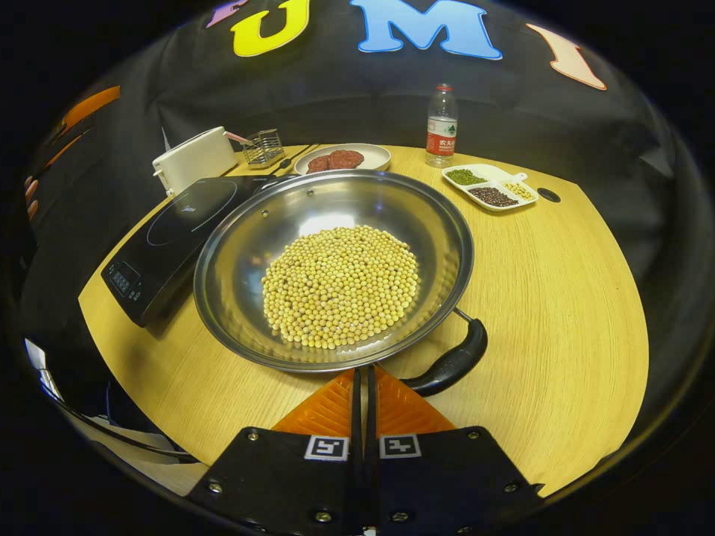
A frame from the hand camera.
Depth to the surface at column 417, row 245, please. roughly 24.4 cm
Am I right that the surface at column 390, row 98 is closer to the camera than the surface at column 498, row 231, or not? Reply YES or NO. NO
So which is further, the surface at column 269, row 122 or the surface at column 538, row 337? the surface at column 269, row 122
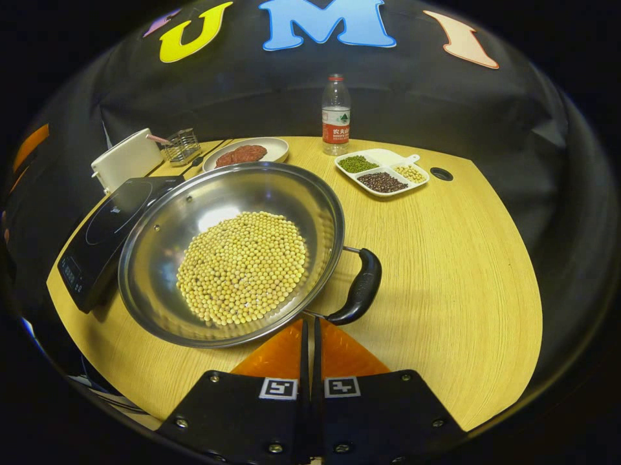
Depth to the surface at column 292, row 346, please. roughly 10.2 cm
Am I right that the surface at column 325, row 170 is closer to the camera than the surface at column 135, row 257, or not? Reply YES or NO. NO
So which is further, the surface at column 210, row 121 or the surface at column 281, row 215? the surface at column 210, row 121
